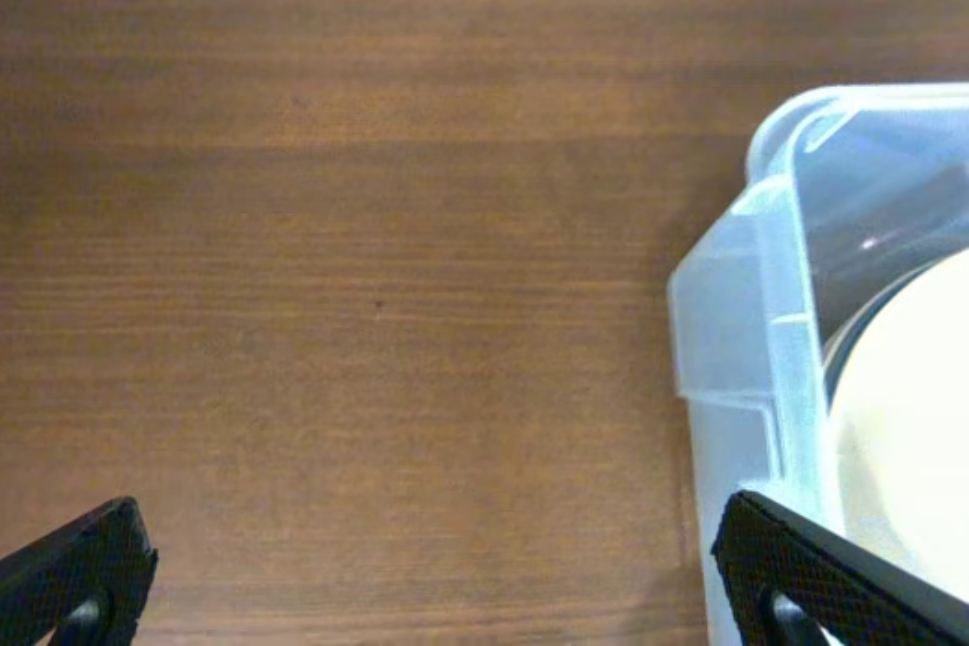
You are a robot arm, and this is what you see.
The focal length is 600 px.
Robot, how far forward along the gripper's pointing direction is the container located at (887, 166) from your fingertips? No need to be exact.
16 centimetres
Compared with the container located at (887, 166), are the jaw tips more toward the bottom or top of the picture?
bottom
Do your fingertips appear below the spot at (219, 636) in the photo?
no
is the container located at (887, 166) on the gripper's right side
yes
